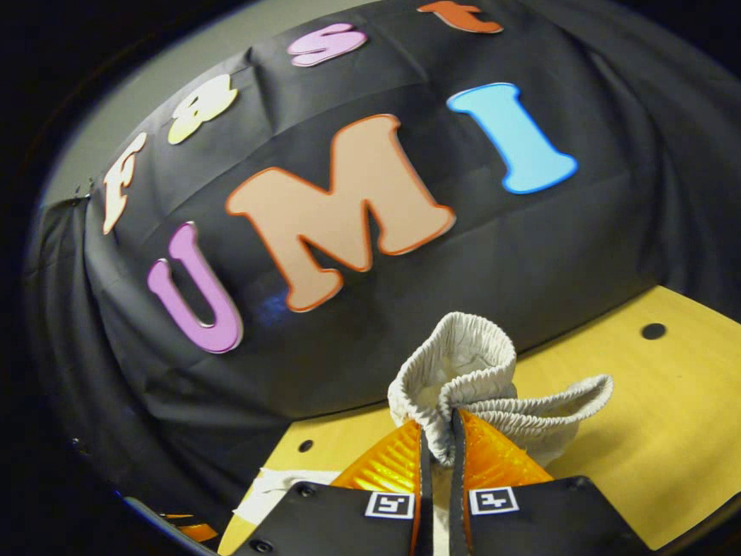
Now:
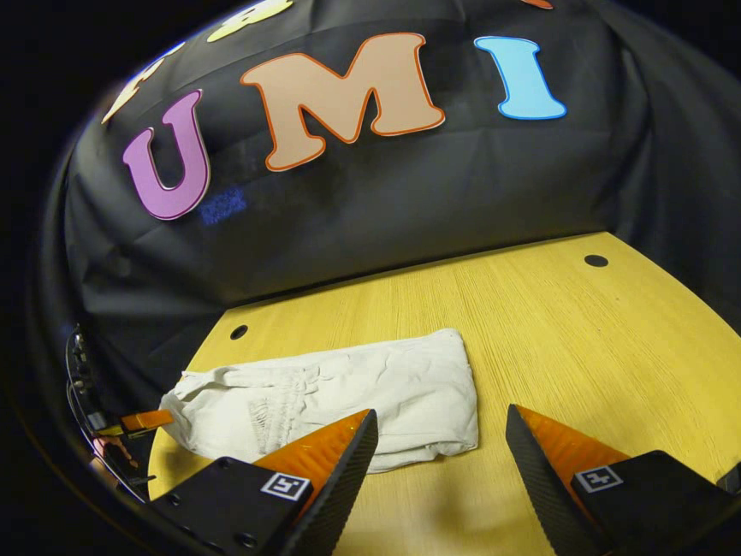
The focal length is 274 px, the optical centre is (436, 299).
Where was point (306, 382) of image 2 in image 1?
hidden
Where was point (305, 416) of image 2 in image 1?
hidden
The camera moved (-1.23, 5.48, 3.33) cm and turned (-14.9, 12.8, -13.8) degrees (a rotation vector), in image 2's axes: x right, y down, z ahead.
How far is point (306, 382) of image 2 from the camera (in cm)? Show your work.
In image 1: hidden, so can't triangulate
Depth by eye ≈ 37.7 cm
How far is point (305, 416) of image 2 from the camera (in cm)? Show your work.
In image 1: hidden, so can't triangulate
Depth by eye ≈ 32.1 cm
